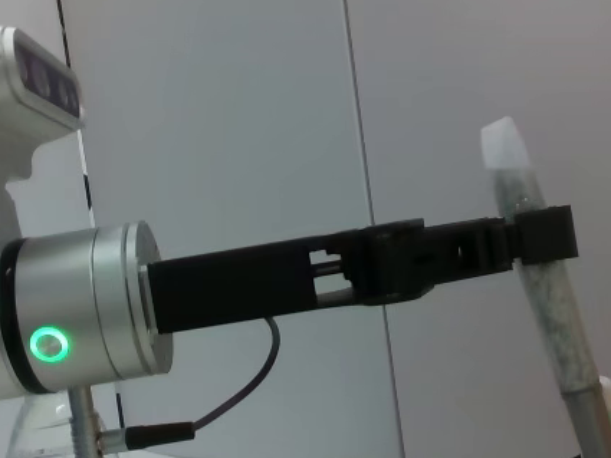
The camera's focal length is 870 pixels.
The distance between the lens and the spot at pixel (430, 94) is 604 mm.
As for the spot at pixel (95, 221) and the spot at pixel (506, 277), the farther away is the spot at pixel (95, 221).
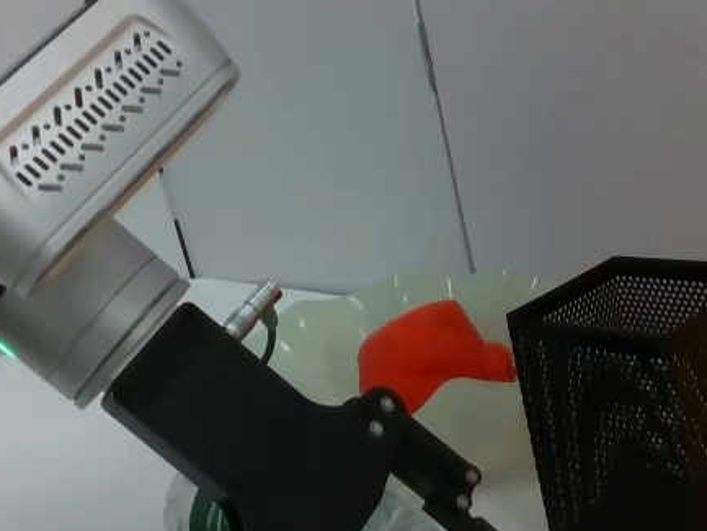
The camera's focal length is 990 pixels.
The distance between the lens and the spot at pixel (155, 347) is 310 mm.
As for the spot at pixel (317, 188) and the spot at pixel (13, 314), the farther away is the spot at pixel (317, 188).
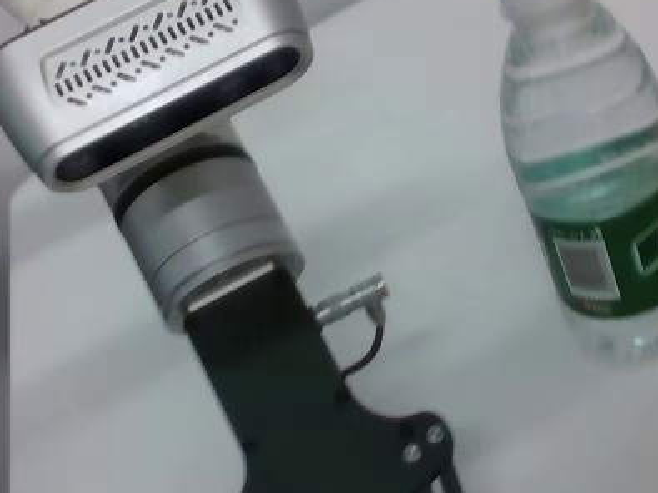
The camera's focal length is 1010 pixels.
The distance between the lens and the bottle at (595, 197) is 374 mm.
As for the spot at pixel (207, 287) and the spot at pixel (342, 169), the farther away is the spot at pixel (342, 169).
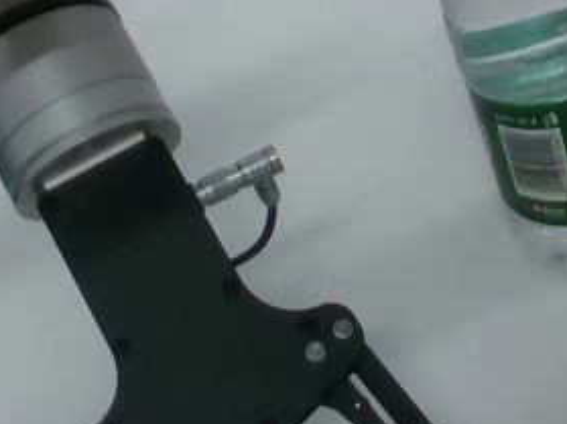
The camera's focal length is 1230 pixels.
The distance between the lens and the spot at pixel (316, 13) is 613 mm.
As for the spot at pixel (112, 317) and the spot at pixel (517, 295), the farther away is the spot at pixel (517, 295).
